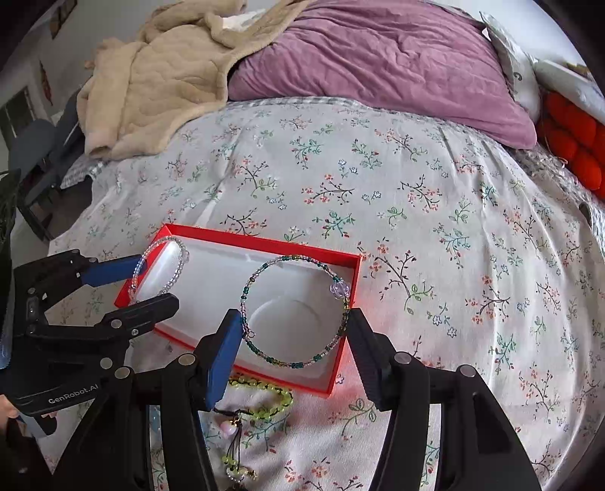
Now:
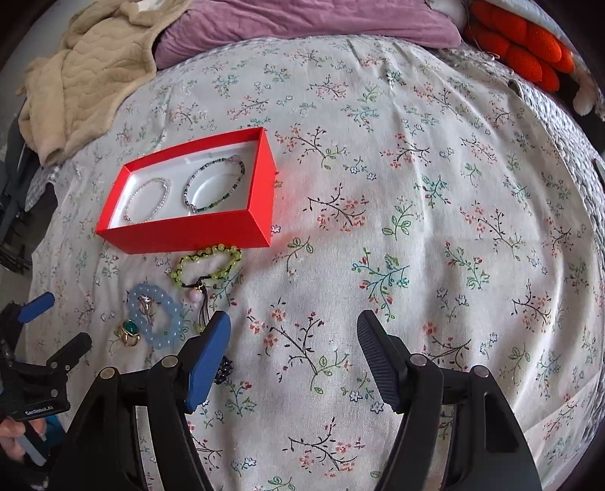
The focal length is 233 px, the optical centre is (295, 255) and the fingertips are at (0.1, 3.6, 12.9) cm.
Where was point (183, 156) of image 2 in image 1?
[245, 249]
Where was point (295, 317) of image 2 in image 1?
[336, 477]
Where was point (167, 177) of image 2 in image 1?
[219, 265]
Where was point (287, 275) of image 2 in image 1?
[341, 439]
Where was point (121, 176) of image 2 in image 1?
[161, 236]
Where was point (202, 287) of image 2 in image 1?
[238, 421]
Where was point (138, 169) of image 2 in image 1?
[183, 236]
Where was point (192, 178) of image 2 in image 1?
[252, 281]
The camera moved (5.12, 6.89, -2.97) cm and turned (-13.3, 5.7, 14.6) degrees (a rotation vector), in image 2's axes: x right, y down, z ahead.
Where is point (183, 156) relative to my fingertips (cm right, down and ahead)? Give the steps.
Same point in image 1: (245, 249)
Lens distortion: too large to triangulate
Depth by eye ≈ 20.6 cm
Right of the camera ≈ -11.7 cm
Down from the camera ≈ -10.3 cm
Offset = (right, down, depth) - fingertips = (-11.7, -10.3, 20.6) - (0.1, 3.6, 12.9) = (-11.8, -13.9, 7.7) cm
Between the fingers? no
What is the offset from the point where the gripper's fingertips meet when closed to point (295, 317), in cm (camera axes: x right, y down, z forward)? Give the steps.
Same point in image 1: (336, 477)
Lens distortion: too large to triangulate
Depth by eye ≈ 16.8 cm
Right of the camera = (x - centre x) × depth / focal length = (295 - 295) × 16.8 / 233 = 0.0 cm
Down from the camera = (y - centre y) × depth / focal length = (317 - 255) × 16.8 / 233 = 4.5 cm
Offset = (right, down, depth) - fingertips = (0.0, 4.5, 16.8) - (0.1, 3.6, 12.9) = (-0.1, 0.9, 3.9) cm
Between the fingers? no
